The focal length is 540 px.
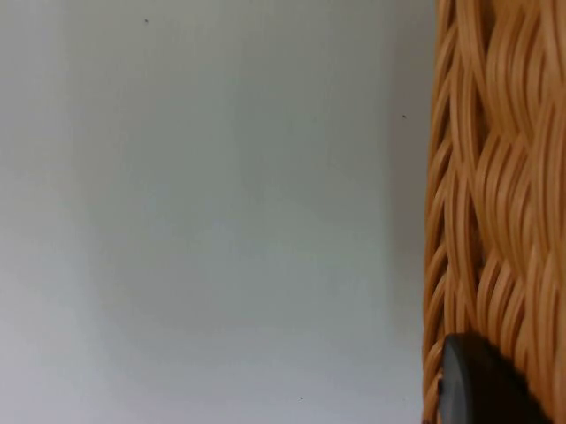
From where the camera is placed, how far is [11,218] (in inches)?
9.07

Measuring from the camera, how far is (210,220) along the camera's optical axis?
0.257 m

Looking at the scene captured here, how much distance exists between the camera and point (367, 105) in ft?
0.904

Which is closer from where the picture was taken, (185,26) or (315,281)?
(185,26)

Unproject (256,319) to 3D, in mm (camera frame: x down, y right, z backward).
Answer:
(49, -15, -270)

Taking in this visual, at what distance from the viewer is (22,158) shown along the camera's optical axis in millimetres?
229

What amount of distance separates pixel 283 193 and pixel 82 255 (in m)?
0.097

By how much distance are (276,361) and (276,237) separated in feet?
0.209

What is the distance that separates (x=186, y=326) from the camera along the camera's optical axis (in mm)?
259

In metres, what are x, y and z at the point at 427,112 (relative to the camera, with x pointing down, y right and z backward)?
(-0.058, 0.074, -0.287)

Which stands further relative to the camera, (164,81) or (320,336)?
(320,336)

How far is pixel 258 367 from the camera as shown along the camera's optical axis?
0.273 m

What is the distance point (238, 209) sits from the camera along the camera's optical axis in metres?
0.261

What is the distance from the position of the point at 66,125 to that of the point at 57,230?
0.148ft

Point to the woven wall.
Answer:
[496,202]

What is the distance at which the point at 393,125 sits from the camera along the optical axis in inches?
11.09

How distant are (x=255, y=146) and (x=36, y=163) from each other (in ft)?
0.314
